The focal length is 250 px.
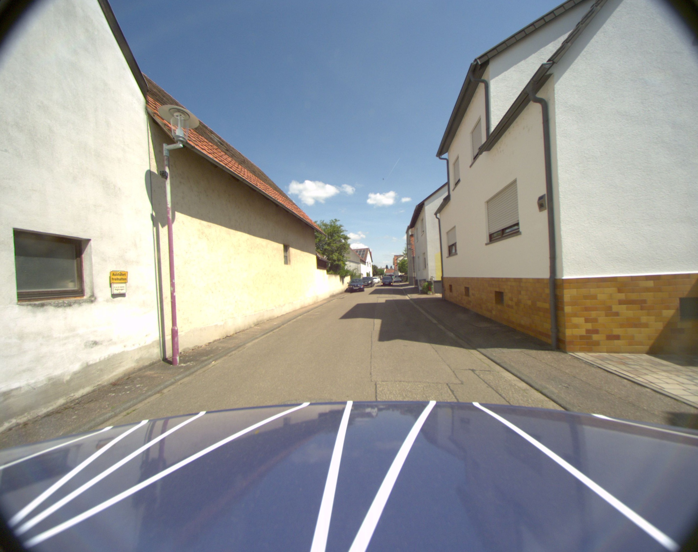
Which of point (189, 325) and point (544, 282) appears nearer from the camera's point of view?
point (544, 282)

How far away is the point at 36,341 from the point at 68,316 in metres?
0.44

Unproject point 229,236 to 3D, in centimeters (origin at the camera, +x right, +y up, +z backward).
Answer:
(-372, 130, -752)

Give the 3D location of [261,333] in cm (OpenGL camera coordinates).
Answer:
(-298, -183, -826)

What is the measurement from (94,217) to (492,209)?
353 inches

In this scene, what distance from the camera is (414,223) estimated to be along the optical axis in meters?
25.1

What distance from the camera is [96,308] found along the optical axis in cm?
388

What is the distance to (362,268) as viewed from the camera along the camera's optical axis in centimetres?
4528

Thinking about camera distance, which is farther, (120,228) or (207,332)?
(207,332)

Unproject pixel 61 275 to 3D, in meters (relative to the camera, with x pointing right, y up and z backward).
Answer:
(-4.31, 0.05, -3.65)

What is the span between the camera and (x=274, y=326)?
919 centimetres

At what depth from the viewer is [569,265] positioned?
421 cm

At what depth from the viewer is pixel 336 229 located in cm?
2476

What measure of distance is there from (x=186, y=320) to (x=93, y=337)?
6.48 ft

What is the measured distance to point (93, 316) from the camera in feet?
12.5

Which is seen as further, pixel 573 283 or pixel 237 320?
pixel 237 320

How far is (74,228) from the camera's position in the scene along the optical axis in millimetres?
3625

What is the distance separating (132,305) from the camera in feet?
14.8

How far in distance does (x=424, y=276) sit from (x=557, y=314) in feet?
59.1

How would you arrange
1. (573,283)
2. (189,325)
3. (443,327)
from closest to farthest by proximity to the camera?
(573,283) → (189,325) → (443,327)

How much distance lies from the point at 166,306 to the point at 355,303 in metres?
11.6

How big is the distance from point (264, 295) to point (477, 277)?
7825 mm

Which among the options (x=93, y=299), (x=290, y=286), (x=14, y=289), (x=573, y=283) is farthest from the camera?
(x=290, y=286)
